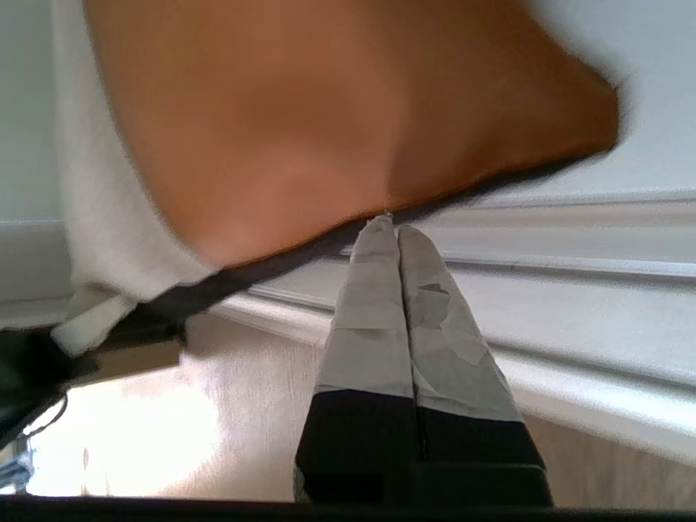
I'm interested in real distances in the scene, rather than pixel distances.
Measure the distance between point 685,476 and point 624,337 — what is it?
0.106 m

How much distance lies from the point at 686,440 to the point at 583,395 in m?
0.038

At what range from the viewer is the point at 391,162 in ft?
0.460

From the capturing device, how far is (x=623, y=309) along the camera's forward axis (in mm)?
184

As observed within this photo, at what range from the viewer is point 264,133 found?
16.1cm

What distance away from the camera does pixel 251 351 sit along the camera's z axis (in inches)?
22.40

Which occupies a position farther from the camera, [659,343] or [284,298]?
[284,298]

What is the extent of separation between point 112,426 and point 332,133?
4.181ft

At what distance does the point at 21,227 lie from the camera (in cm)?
51.2

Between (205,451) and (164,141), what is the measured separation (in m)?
0.638

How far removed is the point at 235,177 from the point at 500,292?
0.440 feet

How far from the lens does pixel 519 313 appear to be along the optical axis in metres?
0.218

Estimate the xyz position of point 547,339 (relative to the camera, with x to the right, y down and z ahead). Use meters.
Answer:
(0.090, 0.035, 0.209)

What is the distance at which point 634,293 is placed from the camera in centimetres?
18.1

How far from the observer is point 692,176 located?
16.3 cm

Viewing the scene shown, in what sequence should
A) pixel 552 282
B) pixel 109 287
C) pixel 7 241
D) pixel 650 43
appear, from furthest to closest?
pixel 7 241 → pixel 109 287 → pixel 552 282 → pixel 650 43

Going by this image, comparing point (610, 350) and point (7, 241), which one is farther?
point (7, 241)

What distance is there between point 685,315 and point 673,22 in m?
0.103

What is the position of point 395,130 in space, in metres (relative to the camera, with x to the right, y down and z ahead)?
(0.014, -0.038, 0.135)

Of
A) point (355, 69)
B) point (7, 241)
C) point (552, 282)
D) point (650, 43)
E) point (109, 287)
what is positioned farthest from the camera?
point (7, 241)

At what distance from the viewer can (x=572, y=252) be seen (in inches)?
7.90

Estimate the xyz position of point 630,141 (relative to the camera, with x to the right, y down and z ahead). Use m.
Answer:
(0.107, -0.046, 0.175)

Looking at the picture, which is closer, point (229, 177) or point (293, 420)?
point (229, 177)
